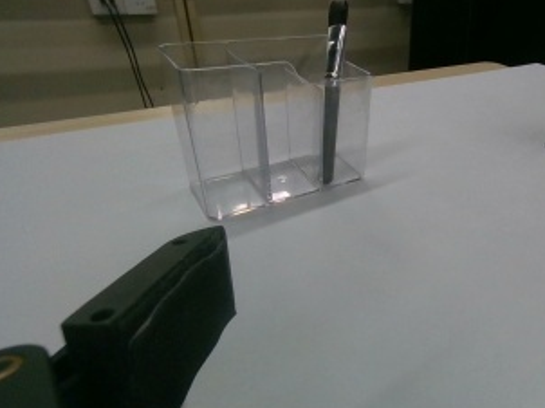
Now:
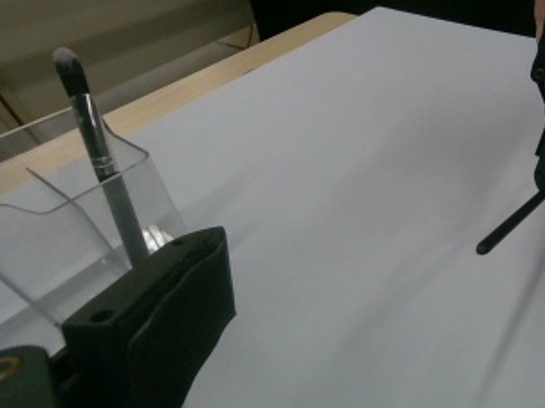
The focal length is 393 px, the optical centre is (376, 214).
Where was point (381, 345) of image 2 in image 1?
[512, 275]
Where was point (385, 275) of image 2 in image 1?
[521, 232]
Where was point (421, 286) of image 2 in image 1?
out of view
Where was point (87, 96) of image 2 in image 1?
[343, 27]
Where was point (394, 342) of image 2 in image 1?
[524, 276]
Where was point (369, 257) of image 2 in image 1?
[507, 217]
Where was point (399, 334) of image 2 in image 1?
[530, 273]
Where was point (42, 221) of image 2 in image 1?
[300, 87]
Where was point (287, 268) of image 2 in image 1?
[435, 204]
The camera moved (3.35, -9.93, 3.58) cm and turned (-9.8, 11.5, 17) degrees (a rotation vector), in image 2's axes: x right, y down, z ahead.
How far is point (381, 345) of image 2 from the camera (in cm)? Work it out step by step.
In image 1: (512, 275)
Lens distortion: small
With the camera's turn undone = (512, 275) rotated by (9.8, -11.5, -17) degrees = (430, 178)
Parallax in y = 178 - 345 = -167 px
Pixels from centre = 178 - 214 = -36 px
Depth = (focal length * move down - pixels from centre * move ahead) / parallax = (393 * (-9.93) - (-36) * 3.58) / (-167) = (-3902.49 - (-128.88)) / (-167) = -3773.61 / (-167) = 22.6 cm
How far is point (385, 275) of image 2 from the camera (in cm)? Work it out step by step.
In image 1: (521, 232)
Lens distortion: small
With the camera's turn undone = (521, 232) rotated by (9.8, -11.5, -17) degrees = (428, 136)
Parallax in y = 136 - 275 = -139 px
Pixels from centre = 136 - 214 = -78 px
Depth = (focal length * move down - pixels from centre * move ahead) / parallax = (393 * (-9.93) - (-78) * 3.58) / (-139) = (-3902.49 - (-279.24)) / (-139) = -3623.25 / (-139) = 26.1 cm
